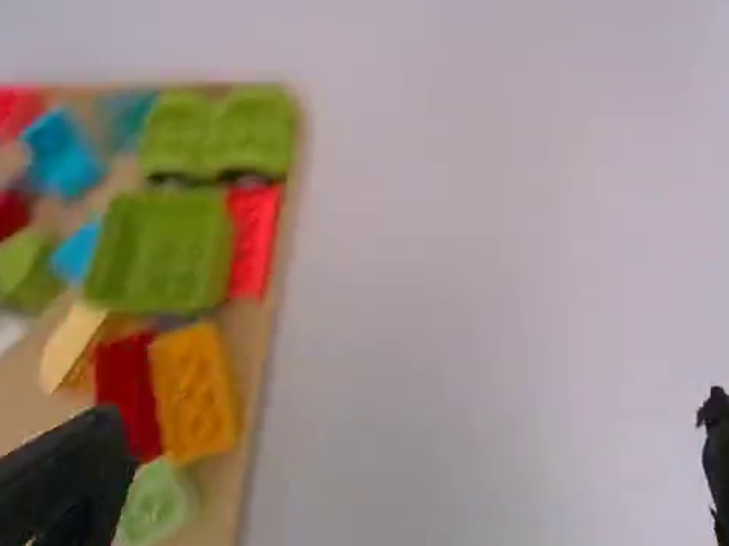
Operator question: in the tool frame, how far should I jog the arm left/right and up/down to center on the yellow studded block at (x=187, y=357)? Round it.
Left: 12 centimetres; down: 12 centimetres
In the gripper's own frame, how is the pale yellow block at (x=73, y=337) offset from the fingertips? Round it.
Left: 18 centimetres; down: 12 centimetres; forward: 18 centimetres
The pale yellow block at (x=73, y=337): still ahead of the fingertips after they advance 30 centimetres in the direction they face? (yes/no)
No
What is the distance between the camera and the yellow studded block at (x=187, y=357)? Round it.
30 centimetres
